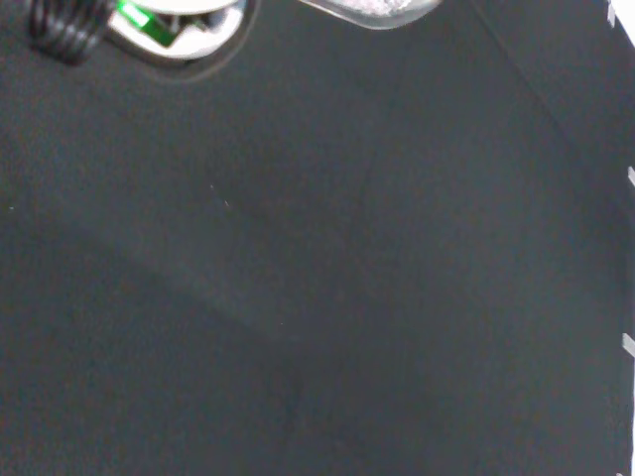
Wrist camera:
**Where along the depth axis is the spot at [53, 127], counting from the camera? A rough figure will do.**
The picture puts the spot at [53, 127] at a depth of 0.29 meters.

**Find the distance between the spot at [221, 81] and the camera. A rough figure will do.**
The spot at [221, 81] lies at roughly 0.37 meters from the camera.

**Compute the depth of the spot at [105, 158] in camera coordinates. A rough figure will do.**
The spot at [105, 158] is at a depth of 0.31 meters.

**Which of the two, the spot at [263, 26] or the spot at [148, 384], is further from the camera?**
Between the spot at [263, 26] and the spot at [148, 384], the one lying at greater depth is the spot at [263, 26].

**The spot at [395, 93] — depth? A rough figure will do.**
The spot at [395, 93] lies at roughly 0.50 meters from the camera.

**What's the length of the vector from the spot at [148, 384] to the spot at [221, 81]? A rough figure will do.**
The distance of the spot at [148, 384] from the spot at [221, 81] is about 0.18 meters.

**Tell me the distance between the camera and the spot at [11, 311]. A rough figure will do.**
The distance from the camera to the spot at [11, 311] comes out to 0.27 meters.

